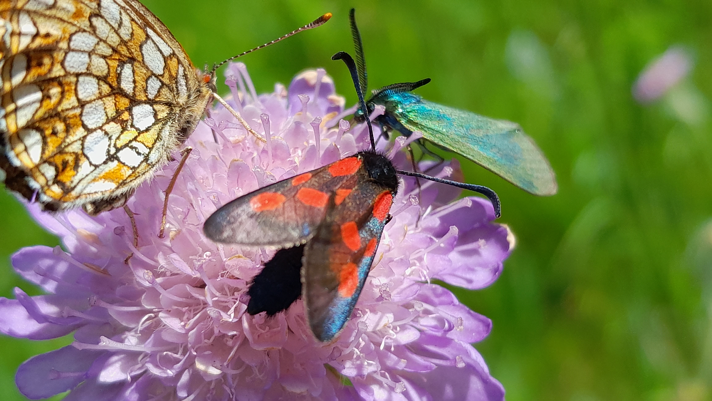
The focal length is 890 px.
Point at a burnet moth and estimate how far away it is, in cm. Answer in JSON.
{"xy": [318, 230], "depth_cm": 5.6}
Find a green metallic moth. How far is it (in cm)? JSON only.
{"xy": [458, 130], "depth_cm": 7.3}
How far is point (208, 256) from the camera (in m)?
0.065
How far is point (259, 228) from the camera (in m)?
0.055
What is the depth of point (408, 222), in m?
0.071
